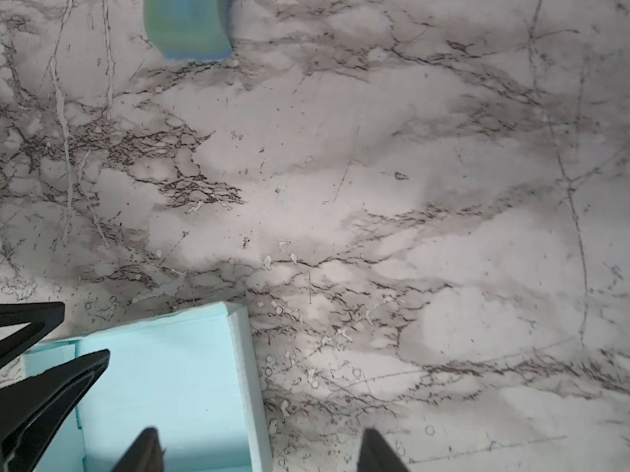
Input: What's the distance from my viewpoint to the point at (582,395) in centimeters?
Output: 25.0
Input: Please estimate how far the point at (103,360) lies from the point at (527,381). (Unit: centimeters)
Output: 25.2
Input: What distance is there between the point at (113,192) and the point at (582,395) in centimeters?
Output: 34.2
